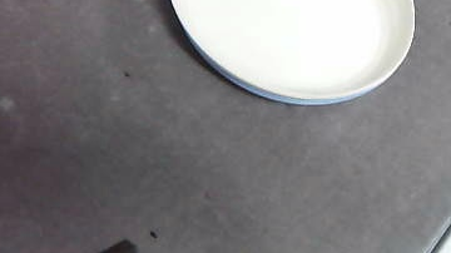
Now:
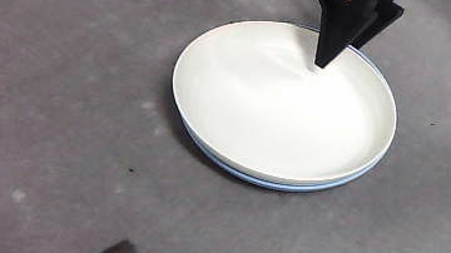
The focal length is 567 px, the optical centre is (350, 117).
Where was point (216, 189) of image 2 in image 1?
[219, 98]
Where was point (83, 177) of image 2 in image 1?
[75, 82]
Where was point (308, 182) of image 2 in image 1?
[318, 94]
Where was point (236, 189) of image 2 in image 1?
[241, 98]
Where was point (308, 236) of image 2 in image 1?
[317, 149]
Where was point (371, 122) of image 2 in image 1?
[386, 22]
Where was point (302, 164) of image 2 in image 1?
[311, 71]
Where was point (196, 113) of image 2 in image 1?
[194, 9]
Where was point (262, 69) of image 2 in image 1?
out of view
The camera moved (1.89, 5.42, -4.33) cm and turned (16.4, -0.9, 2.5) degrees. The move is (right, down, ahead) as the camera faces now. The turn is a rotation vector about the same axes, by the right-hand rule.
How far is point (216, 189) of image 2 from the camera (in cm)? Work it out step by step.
Same point in image 1: (219, 98)
Lens distortion: small
Without the rotation = (219, 98) rotated by (-16.4, 0.9, -2.5) degrees = (227, 269)
Disparity in y = 269 - 189 = 80 px
Pixels from centre = 269 - 117 = 152 px
Depth = (focal length · move down - pixels from centre · move ahead) / disparity = (567 · 5.42 - 152 · (-4.33)) / 80 = (3073.14 - (-658.16)) / 80 = 3731.3 / 80 = 46.6 cm
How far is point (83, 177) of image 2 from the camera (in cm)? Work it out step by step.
Same point in image 1: (75, 82)
Lens distortion: small
Without the rotation = (75, 82) rotated by (-16.4, 0.9, -2.5) degrees = (81, 258)
Disparity in y = 258 - 177 = 81 px
Pixels from centre = 258 - 117 = 141 px
Depth = (focal length · move down - pixels from centre · move ahead) / disparity = (567 · 5.42 - 141 · (-4.33)) / 81 = (3073.14 - (-610.53)) / 81 = 3683.67 / 81 = 45.5 cm
